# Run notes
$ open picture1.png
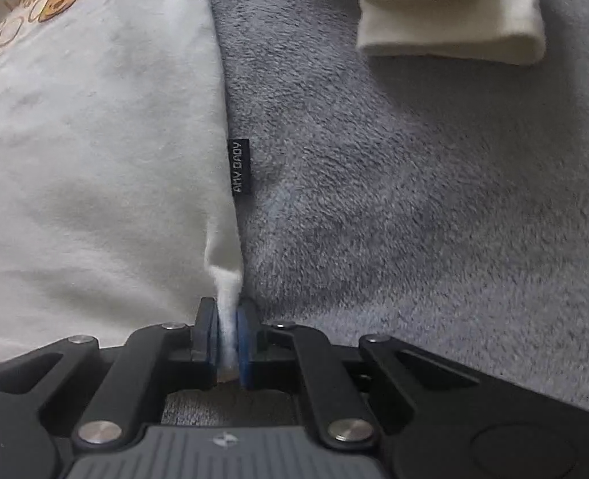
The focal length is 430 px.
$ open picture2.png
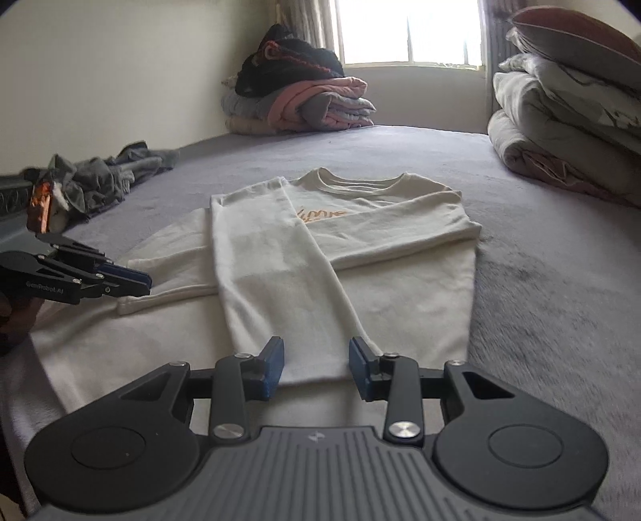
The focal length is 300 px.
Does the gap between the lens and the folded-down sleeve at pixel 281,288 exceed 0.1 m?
Yes.

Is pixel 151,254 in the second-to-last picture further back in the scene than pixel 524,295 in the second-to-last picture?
Yes.

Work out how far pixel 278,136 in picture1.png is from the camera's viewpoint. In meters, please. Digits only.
0.174

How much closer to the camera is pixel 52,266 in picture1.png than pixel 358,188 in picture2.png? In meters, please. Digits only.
0.254

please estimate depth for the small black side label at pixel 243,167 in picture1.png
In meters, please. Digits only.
0.171

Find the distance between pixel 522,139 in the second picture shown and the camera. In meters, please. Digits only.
0.512

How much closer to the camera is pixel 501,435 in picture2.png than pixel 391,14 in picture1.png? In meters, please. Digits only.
0.111

